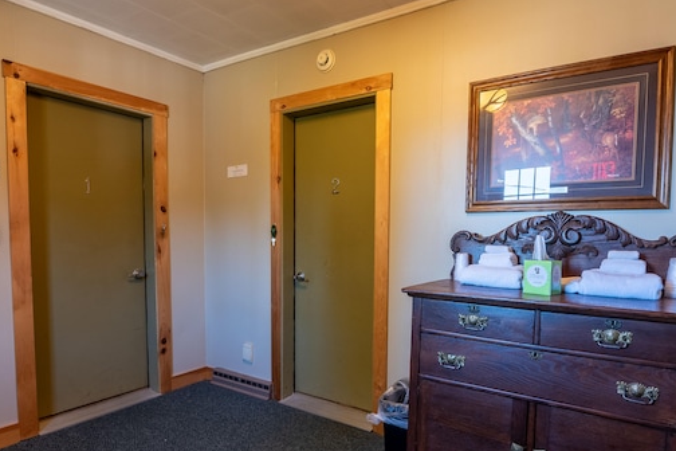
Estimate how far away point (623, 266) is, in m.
1.665
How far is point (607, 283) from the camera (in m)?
1.508
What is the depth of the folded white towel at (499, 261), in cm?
187.5
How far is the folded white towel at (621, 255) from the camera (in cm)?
170.9
